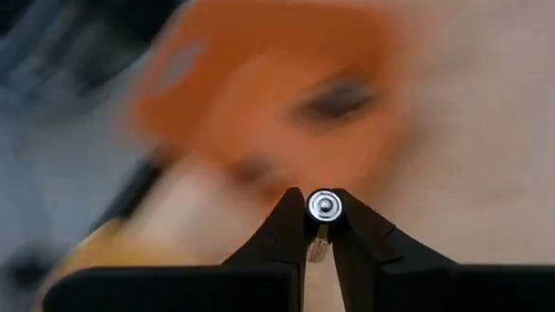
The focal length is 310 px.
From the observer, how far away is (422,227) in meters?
0.186

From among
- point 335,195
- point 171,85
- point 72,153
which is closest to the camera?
point 335,195

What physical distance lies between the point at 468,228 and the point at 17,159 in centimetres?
295.4

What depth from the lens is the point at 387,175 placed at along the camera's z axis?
8.16 inches

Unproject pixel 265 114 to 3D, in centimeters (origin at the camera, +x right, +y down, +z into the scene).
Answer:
(-1.0, -3.6, 27.5)

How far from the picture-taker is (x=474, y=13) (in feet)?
0.719

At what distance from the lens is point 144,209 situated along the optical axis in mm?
309

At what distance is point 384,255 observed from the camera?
6.3 cm

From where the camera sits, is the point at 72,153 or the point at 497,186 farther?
the point at 72,153

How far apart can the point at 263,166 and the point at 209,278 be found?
223mm

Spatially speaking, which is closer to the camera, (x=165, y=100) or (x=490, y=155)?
(x=490, y=155)

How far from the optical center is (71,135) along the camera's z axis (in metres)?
2.112

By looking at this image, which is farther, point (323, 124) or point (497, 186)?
point (323, 124)

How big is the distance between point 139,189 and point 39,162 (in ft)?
7.853

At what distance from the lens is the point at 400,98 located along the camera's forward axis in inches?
8.78

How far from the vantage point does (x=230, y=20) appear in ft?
0.848

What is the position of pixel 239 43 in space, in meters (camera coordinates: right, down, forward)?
(-0.033, -0.099, 0.273)

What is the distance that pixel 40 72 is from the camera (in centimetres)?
231.5

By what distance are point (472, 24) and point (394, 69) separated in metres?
0.062

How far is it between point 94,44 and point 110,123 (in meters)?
0.639

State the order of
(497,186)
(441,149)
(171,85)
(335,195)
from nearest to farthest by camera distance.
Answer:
(335,195), (497,186), (441,149), (171,85)

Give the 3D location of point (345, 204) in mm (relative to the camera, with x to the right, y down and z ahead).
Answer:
(20, 14, 91)

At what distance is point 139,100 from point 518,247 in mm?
294
